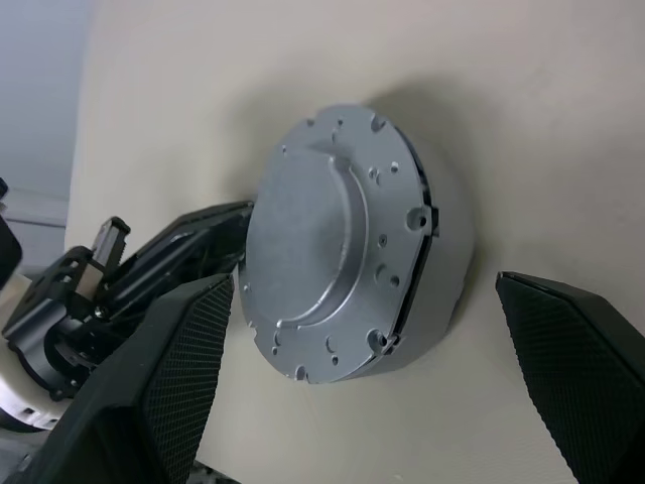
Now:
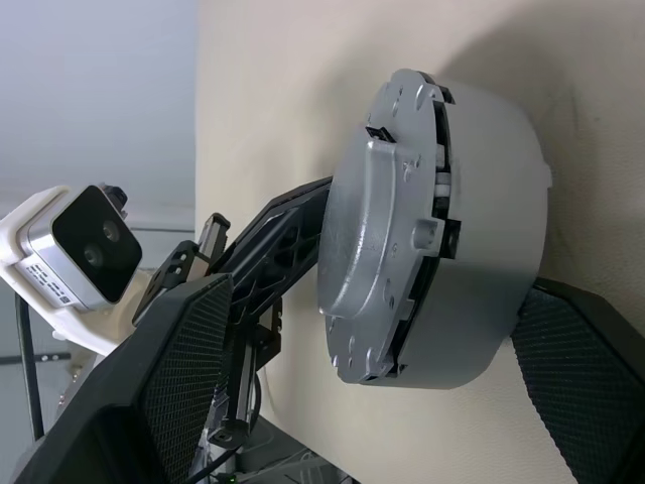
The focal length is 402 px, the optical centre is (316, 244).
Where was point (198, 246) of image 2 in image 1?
[91, 252]
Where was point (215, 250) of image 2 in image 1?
[111, 258]
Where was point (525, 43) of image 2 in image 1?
[417, 115]
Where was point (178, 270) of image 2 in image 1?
[67, 279]
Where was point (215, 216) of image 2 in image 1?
[113, 220]
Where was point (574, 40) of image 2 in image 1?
[453, 123]
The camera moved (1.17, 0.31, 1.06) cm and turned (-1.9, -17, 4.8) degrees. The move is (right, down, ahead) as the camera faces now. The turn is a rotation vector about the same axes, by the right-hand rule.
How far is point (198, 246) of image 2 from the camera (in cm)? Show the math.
Same point in image 1: (91, 252)
Lens distortion: small
With the camera's turn undone = (91, 252) rotated by (1.9, 17, -4.8) degrees = (230, 251)
Shift in x = 230 - 198 = 32 px
Pixels from centre = 230 - 316 = -86 px
Depth = (focal length * move right - pixels from centre * move ahead) / shift = (402 * 1.17 - (-86) * 1.06) / 32 = (470.34 - (-91.16)) / 32 = 561.5 / 32 = 17.5 cm
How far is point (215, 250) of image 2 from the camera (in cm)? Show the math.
Same point in image 1: (111, 258)
Lens distortion: small
With the camera's turn undone = (111, 258) rotated by (1.9, 17, -4.8) degrees = (246, 255)
Shift in x = 246 - 215 = 31 px
Pixels from centre = 246 - 316 = -70 px
Depth = (focal length * move right - pixels from centre * move ahead) / shift = (402 * 1.17 - (-70) * 1.06) / 31 = (470.34 - (-74.2)) / 31 = 544.54 / 31 = 17.6 cm
